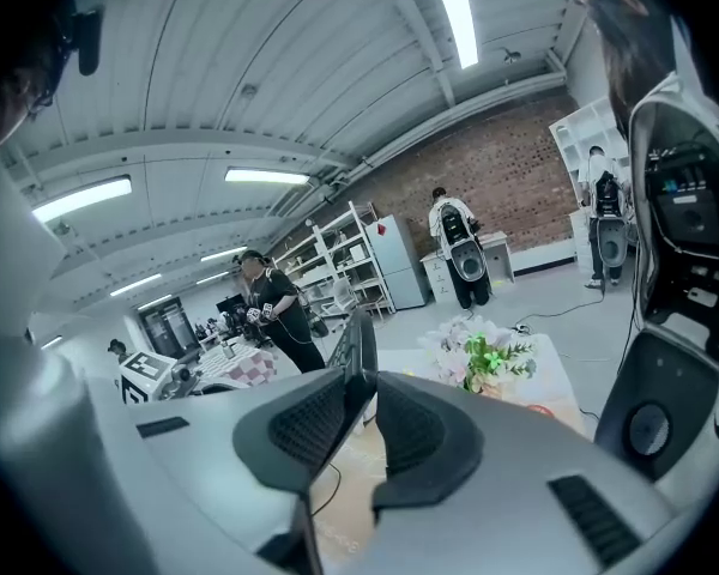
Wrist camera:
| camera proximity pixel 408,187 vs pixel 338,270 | Pixel 408,187 |
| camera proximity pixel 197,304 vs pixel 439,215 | Pixel 439,215 |
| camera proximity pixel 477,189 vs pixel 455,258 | Pixel 455,258 |
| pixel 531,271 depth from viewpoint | 2.1 m |
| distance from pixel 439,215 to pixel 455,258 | 0.5 m |
